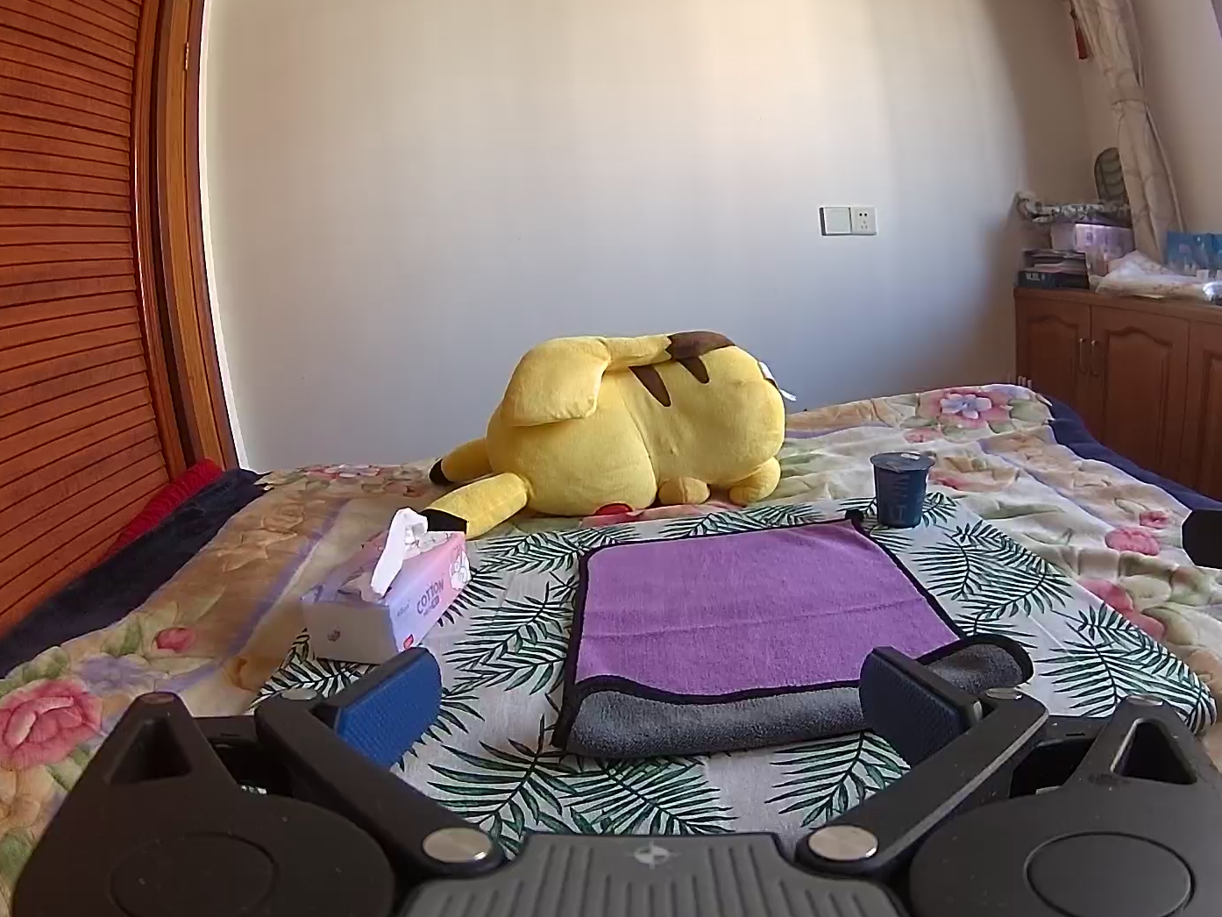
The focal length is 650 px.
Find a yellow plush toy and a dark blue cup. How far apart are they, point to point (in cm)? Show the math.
Yellow plush toy: pixel (597, 422), depth ~ 76.1 cm
Dark blue cup: pixel (899, 474), depth ~ 61.4 cm
Difference across the image ~ 31.6 cm
Depth difference = 76.1 - 61.4 = 14.7 cm
Straight-line distance = sqrt(difference across the image**2 + depth difference**2) = sqrt(31.6**2 + 14.7**2) = 34.9 cm
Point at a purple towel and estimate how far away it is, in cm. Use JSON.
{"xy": [738, 640], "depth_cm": 45.4}
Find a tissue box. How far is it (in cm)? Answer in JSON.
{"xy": [349, 629], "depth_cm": 44.6}
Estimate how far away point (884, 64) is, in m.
1.503
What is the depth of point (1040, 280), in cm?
162.0
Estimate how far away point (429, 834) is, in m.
0.061
